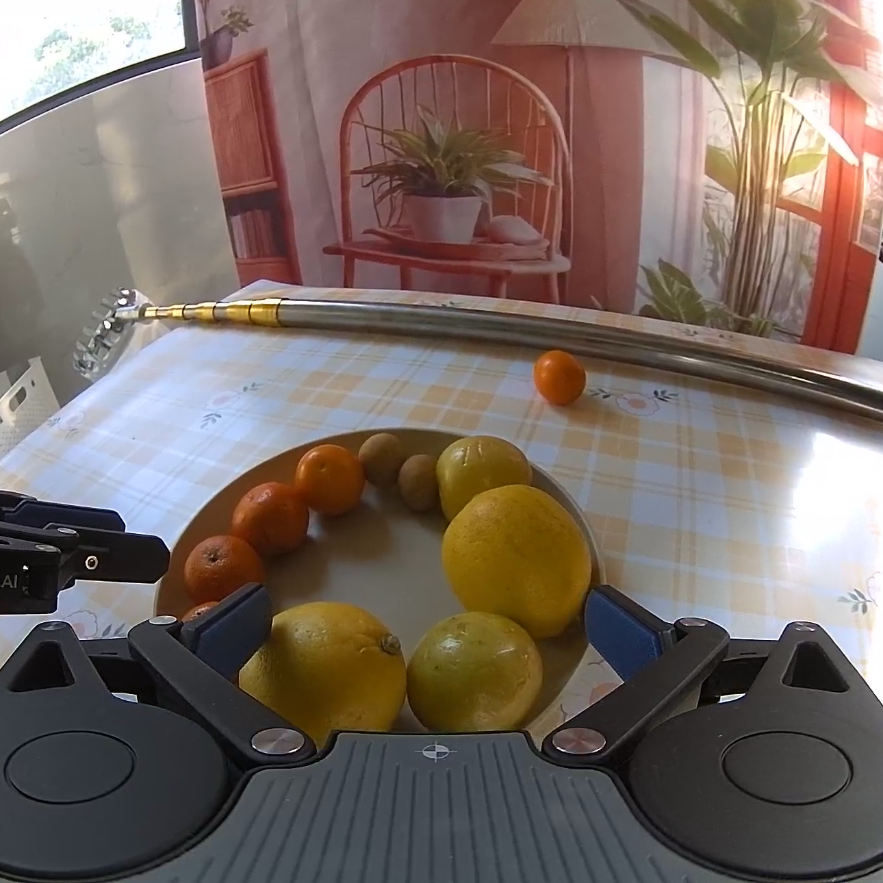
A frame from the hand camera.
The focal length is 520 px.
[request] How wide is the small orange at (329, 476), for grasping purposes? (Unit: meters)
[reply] 0.034
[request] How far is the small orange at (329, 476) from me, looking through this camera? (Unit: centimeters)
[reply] 25.0
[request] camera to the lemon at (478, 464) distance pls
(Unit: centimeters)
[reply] 23.0
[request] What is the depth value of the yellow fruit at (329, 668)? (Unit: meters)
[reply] 0.119
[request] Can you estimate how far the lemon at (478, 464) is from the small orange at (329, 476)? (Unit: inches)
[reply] 2.9
